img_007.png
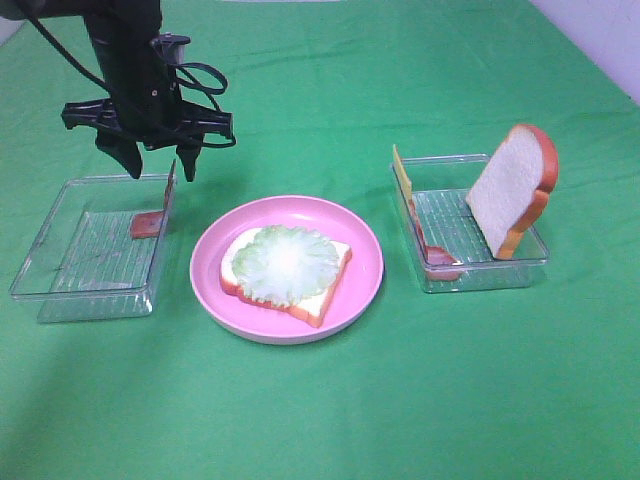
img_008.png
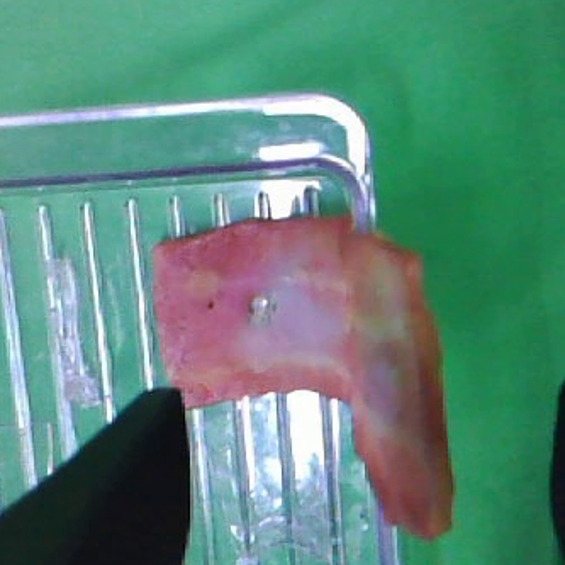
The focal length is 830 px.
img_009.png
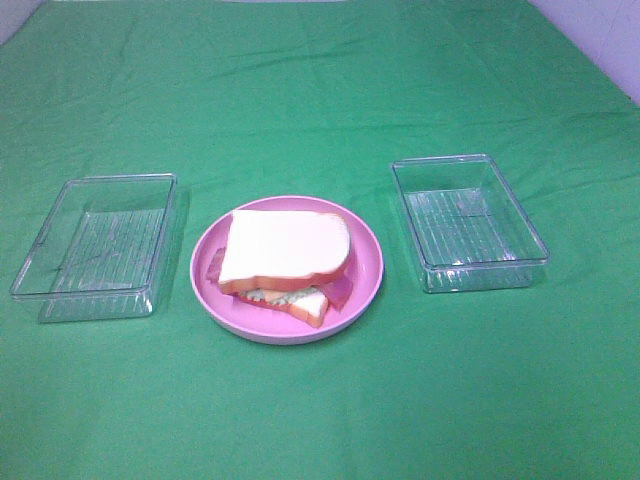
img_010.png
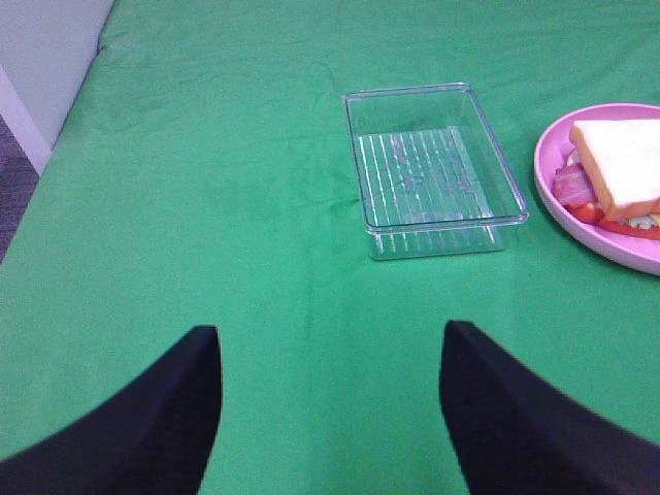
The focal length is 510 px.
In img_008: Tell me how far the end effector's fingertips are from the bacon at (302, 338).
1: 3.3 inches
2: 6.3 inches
1
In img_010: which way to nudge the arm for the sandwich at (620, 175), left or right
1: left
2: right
2
